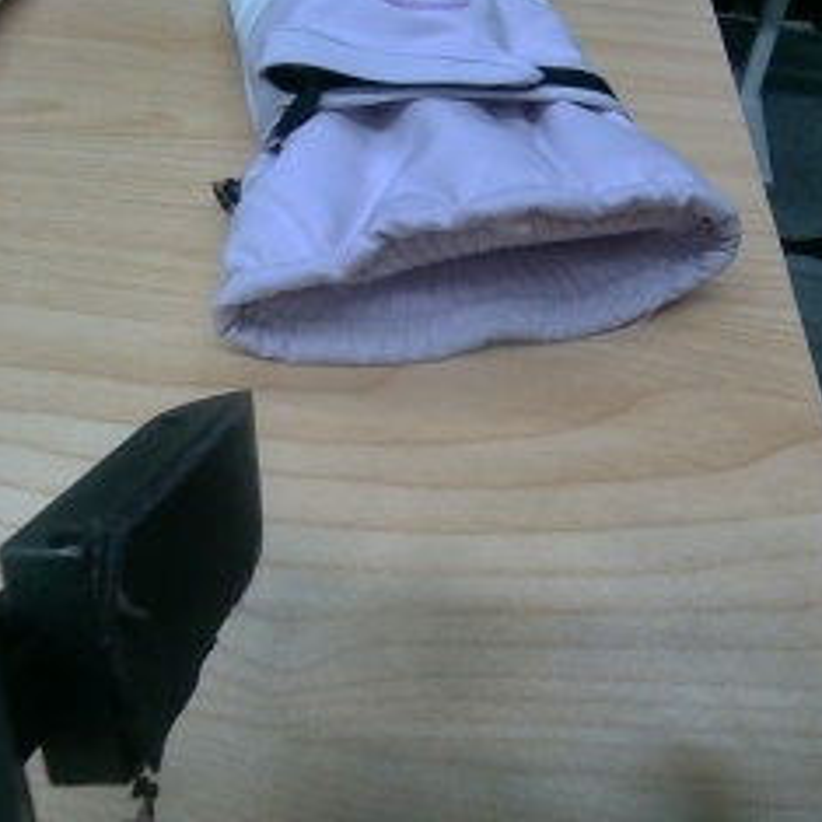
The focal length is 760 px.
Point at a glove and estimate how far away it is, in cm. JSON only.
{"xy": [470, 215], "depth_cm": 14.9}
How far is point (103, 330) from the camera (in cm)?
17.2
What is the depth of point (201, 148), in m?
0.229
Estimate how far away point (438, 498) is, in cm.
14.6
